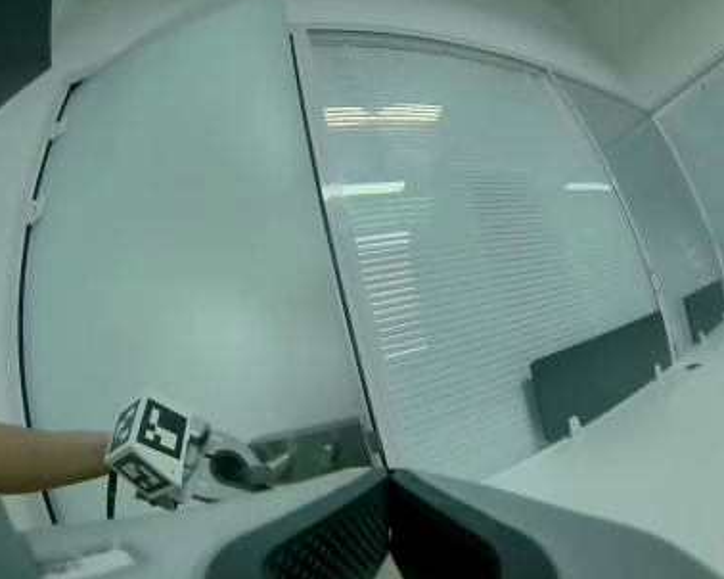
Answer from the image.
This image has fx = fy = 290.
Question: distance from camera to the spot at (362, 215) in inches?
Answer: Close to 28.7 inches.

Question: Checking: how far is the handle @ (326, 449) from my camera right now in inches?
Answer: The camera is 14.0 inches from the handle @ (326, 449).

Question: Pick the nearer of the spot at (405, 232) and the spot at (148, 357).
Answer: The nearer one is the spot at (148, 357).

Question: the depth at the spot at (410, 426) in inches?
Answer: Close to 23.6 inches.

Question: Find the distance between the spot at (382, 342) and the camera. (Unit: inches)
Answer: Its depth is about 25.4 inches.

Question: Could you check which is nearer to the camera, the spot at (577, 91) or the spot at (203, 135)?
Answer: Looks like the spot at (203, 135).

